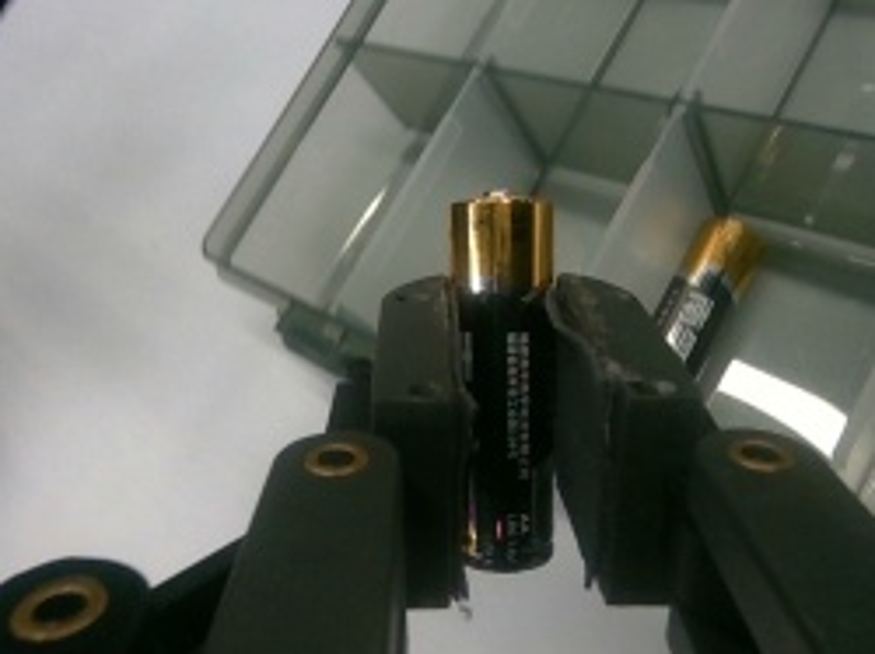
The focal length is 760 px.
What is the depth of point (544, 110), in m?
0.168
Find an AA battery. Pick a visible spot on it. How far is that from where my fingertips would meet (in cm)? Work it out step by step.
Where the fingertips would meet: pixel (506, 418), depth ~ 11.2 cm
AA battery: pixel (502, 222), depth ~ 9.3 cm
Forward = object depth - fingertip depth = 9.3 - 11.2 = -1.9 cm
Right of the fingertips ~ -0.2 cm
Down from the fingertips ~ -2.5 cm
Total distance = sqrt(forward**2 + right**2 + down**2) = sqrt((-1.9)**2 + (-0.2)**2 + (-2.5)**2) = 3.1 cm
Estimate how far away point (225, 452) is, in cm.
21.6
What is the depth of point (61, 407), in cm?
25.9
